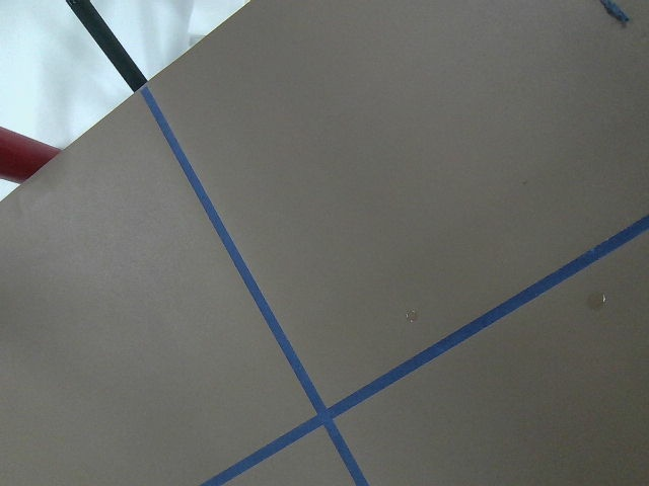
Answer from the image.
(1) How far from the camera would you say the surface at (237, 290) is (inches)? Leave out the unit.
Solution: 18.2
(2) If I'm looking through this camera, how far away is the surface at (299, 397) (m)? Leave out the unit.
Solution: 0.433
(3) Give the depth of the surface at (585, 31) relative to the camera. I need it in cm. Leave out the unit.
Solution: 40.4
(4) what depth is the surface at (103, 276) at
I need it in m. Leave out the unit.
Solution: 0.504
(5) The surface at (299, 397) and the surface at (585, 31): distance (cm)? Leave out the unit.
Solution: 40.9
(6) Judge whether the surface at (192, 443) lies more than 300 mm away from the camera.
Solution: yes
